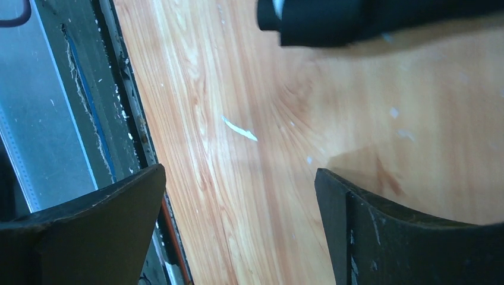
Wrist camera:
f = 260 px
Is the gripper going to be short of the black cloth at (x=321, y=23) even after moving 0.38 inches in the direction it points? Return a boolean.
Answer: true
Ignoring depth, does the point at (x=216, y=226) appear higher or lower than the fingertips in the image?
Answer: lower
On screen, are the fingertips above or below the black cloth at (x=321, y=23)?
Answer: below
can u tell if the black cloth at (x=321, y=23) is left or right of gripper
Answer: right
